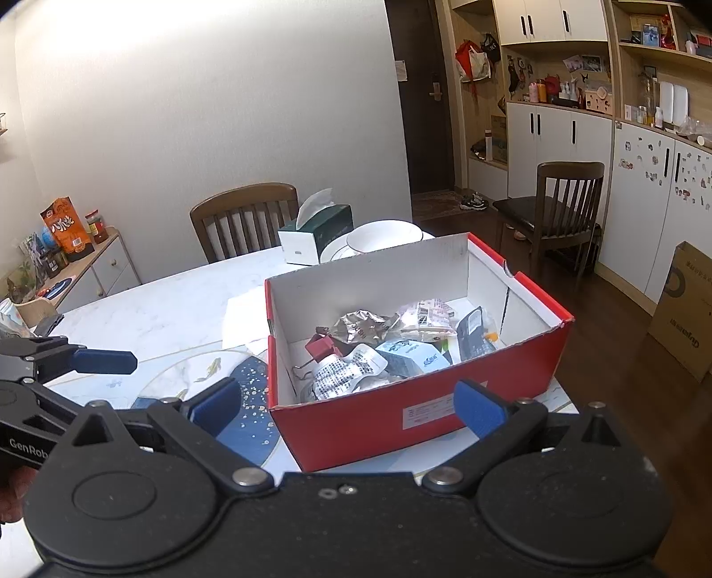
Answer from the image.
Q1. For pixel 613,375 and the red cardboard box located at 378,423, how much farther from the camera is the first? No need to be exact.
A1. ~83 cm

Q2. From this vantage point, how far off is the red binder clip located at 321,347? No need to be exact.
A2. ~38 cm

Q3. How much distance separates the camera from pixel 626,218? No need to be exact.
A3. ~131 cm

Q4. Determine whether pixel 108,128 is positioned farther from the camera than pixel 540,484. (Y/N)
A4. Y

